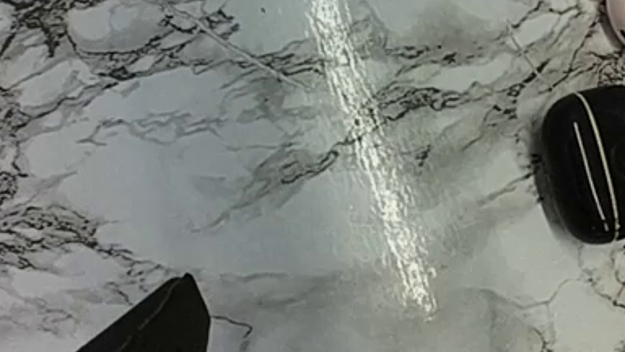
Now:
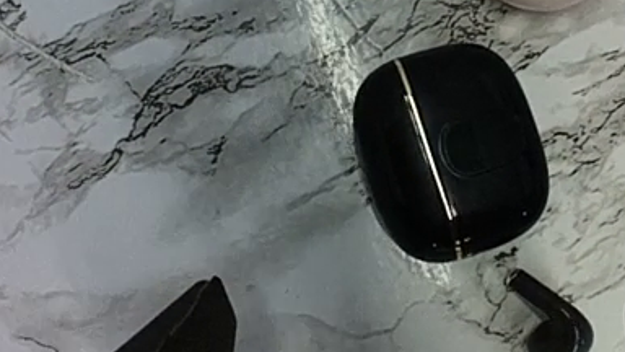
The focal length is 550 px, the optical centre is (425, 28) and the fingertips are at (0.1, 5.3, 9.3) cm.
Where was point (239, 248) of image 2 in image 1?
[437, 235]
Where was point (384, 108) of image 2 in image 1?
[568, 127]
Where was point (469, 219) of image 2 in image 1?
out of view
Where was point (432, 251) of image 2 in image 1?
[594, 235]
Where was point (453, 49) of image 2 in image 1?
[613, 89]
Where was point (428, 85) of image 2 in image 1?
[603, 113]
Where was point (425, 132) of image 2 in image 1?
[603, 147]
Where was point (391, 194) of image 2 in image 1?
[571, 191]
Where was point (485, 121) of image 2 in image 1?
out of view
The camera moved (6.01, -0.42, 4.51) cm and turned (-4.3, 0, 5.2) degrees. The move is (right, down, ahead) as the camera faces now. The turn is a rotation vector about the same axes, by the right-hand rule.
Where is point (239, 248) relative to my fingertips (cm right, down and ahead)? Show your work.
Same point in image 1: (437, 235)
Lens distortion: too large to triangulate
Depth by eye ≈ 13.5 cm
Right of the camera ≈ -5.0 cm
Down from the camera ≈ 5.9 cm
From the fingertips = (right, down, depth) - fingertips = (-5.0, 5.9, 13.5) - (0.1, 5.3, 9.3) = (-5.1, 0.6, 4.2) cm
Would closing now pinch that exact spot? no
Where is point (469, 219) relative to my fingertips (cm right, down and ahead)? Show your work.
Same point in image 1: out of view, so can't triangulate
Depth by eye ≈ 12.4 cm
Right of the camera ≈ 1.0 cm
Down from the camera ≈ 4.5 cm
From the fingertips = (right, down, depth) - fingertips = (1.0, 4.5, 12.4) - (0.1, 5.3, 9.3) = (0.9, -0.8, 3.1) cm
Would closing now pinch that exact spot? no
